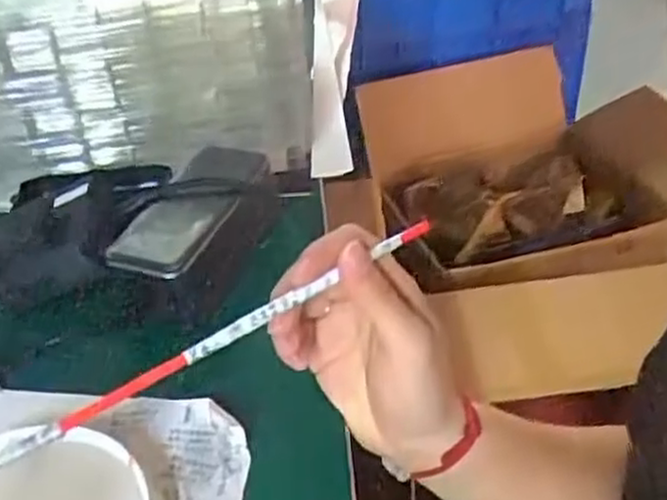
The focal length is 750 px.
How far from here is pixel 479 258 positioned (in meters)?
1.209

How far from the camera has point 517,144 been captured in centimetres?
162.9

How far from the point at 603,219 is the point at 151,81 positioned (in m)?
0.962

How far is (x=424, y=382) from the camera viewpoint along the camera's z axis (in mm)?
357

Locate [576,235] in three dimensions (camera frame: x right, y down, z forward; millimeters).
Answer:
(403, -25, 1284)

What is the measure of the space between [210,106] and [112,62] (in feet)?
0.254

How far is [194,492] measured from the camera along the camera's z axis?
36.2 cm

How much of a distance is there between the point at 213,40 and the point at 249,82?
0.142ft

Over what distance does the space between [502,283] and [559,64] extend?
0.662 metres

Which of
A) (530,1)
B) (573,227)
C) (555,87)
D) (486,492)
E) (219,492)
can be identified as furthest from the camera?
(555,87)

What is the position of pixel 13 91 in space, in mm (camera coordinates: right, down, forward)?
(-220, -109, 502)

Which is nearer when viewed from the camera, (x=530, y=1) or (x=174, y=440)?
(x=174, y=440)

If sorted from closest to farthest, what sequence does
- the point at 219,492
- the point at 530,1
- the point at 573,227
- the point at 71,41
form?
the point at 219,492, the point at 71,41, the point at 573,227, the point at 530,1

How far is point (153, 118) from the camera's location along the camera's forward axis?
53.6 centimetres

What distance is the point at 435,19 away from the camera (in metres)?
1.370

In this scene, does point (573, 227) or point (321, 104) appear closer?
point (321, 104)

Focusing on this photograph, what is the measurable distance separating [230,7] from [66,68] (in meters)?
0.119

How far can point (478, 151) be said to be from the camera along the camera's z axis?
1580 millimetres

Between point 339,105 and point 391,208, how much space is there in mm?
665

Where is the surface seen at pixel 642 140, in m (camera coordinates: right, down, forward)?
(0.510, -0.183, 1.277)

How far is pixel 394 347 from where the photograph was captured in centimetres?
34.9

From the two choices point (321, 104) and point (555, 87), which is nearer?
point (321, 104)

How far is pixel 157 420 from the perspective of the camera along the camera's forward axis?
393 mm
